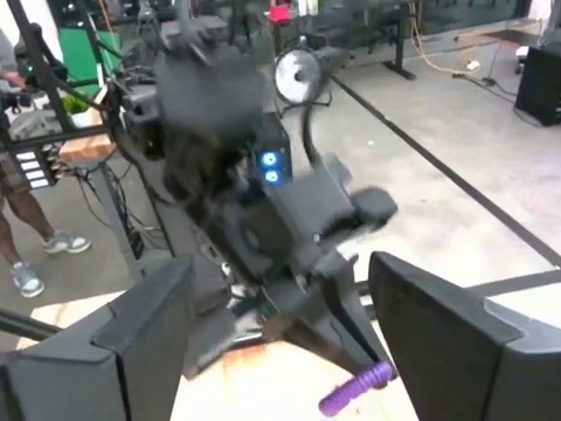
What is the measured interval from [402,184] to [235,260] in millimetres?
2497

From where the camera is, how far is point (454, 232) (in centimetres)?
212.0

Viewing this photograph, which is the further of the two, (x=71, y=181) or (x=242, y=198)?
(x=71, y=181)

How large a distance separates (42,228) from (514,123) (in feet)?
11.525

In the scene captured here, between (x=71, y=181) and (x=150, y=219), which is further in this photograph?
(x=71, y=181)

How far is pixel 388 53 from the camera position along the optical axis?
17.010 feet

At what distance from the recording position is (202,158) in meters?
0.218

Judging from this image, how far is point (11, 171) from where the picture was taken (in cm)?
152.3

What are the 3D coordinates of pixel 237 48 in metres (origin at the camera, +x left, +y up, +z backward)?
(0.024, 0.089, -0.206)

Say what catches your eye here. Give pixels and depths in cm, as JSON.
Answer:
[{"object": "purple coil", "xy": [355, 390], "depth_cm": 20.9}]

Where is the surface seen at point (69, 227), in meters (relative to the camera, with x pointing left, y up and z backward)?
(1.416, -0.114, -2.442)

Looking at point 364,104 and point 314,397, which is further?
point 364,104

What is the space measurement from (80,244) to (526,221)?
8.415 ft

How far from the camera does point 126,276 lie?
6.562 ft

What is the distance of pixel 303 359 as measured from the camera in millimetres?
595

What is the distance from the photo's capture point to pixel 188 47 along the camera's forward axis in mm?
202

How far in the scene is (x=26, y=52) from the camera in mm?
1328

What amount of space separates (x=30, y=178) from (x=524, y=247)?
2.343 m
